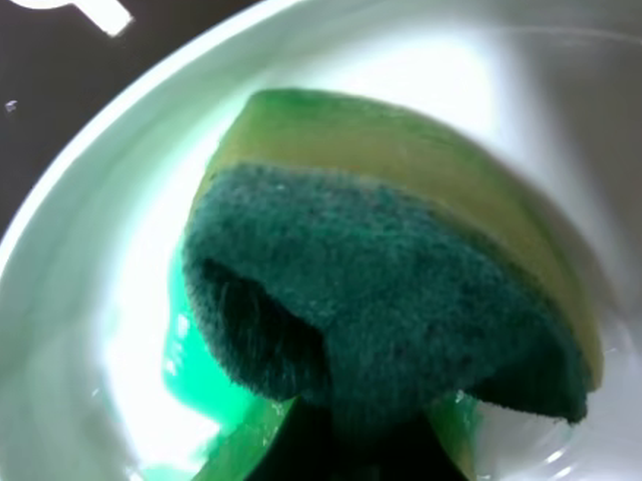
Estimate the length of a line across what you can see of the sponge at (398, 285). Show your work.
Actual size ≈ 4.8 cm
Edge pixels: (332, 412), (472, 145)
Size in the image = √((472 - 332)² + (412 - 145)²) = 301 px
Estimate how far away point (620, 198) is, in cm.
8.3
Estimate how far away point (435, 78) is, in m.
0.072
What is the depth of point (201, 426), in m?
0.105
